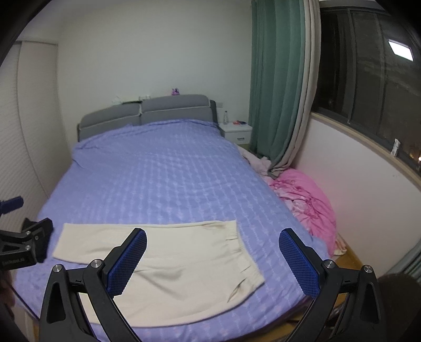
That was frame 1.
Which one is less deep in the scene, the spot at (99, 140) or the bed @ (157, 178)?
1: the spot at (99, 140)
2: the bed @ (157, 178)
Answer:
2: the bed @ (157, 178)
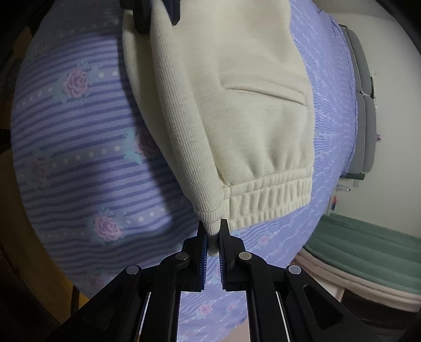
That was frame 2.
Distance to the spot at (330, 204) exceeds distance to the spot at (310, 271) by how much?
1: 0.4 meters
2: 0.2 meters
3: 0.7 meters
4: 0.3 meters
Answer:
3: 0.7 meters
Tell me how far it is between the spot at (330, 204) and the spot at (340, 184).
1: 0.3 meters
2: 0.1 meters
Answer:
1: 0.3 meters
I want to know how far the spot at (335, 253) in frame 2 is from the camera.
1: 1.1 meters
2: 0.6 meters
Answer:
1: 1.1 meters
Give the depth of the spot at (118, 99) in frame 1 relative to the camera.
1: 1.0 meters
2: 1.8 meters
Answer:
2: 1.8 meters
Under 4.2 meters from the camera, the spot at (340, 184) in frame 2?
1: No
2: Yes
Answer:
2: Yes
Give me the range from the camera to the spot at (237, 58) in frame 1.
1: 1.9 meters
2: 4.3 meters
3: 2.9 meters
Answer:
1: 1.9 meters
